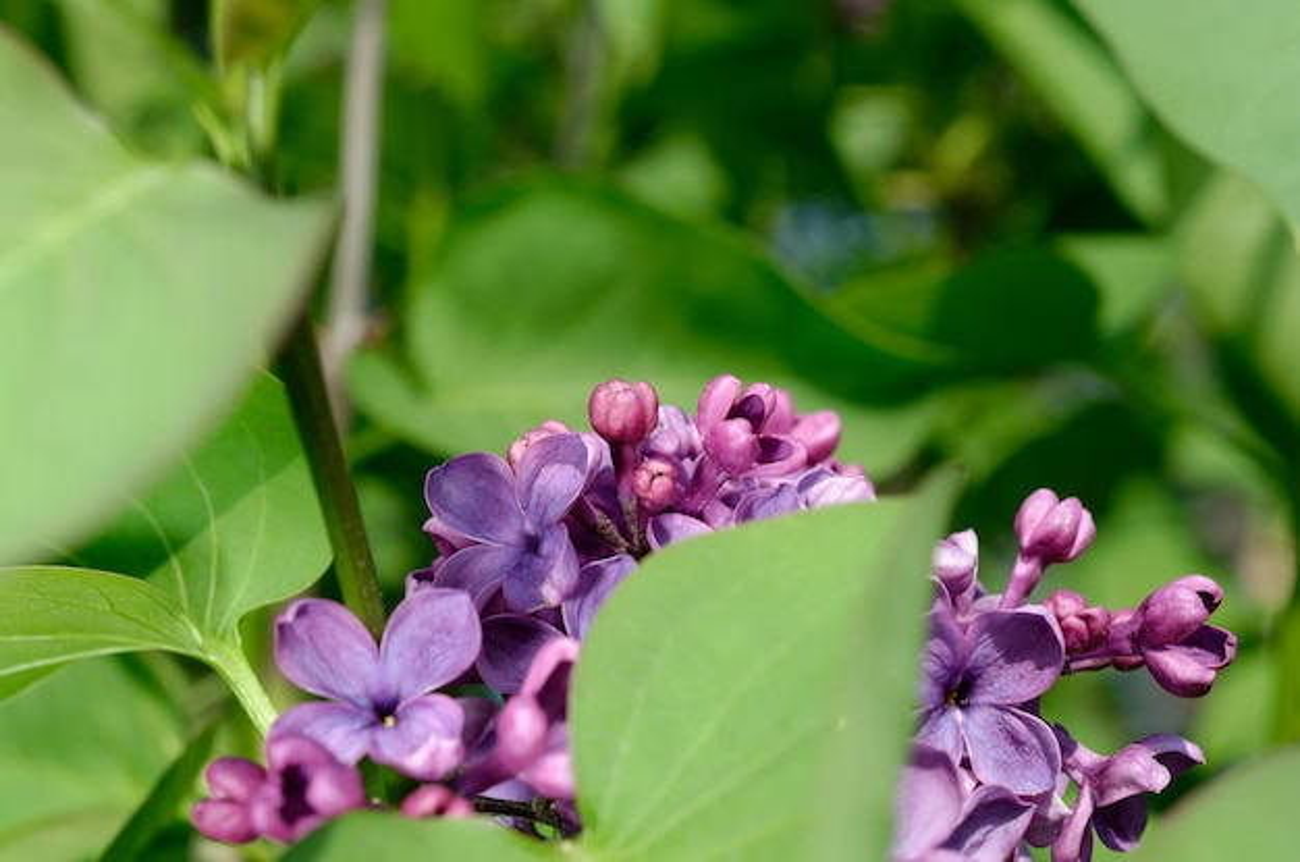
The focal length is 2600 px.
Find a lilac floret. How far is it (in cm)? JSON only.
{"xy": [381, 680], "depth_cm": 21.9}
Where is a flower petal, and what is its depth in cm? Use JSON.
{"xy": [426, 644], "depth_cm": 21.9}
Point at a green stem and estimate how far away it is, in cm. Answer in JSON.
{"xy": [333, 476], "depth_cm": 23.7}
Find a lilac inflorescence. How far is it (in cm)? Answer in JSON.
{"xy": [513, 607], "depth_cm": 22.8}
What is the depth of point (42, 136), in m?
0.223
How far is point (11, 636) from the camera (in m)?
0.226
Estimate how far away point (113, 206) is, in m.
0.216
